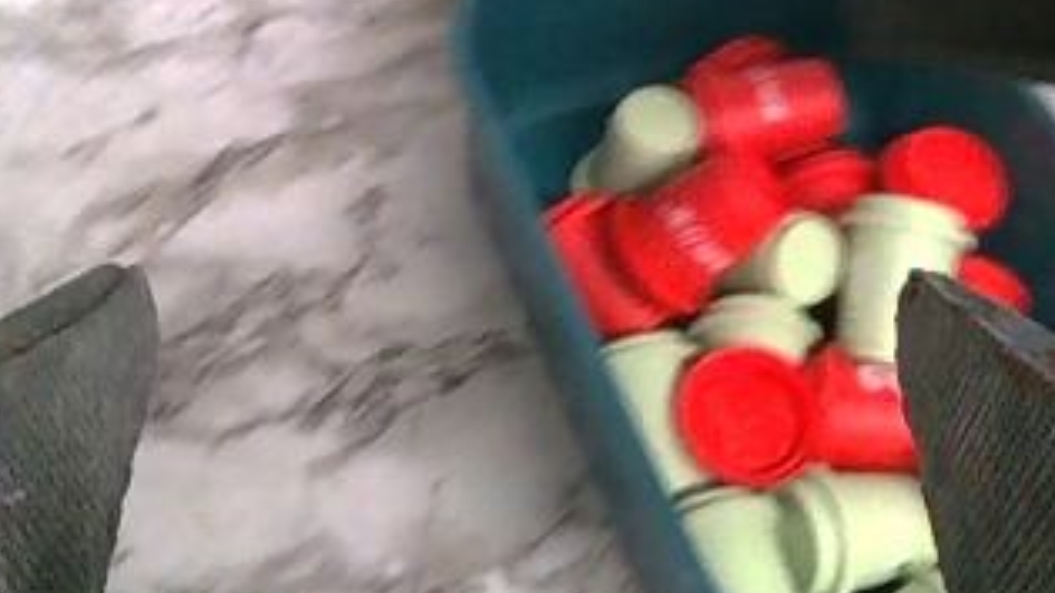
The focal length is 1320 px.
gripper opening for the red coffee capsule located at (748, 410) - 4 cm
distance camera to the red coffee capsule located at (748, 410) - 34 cm
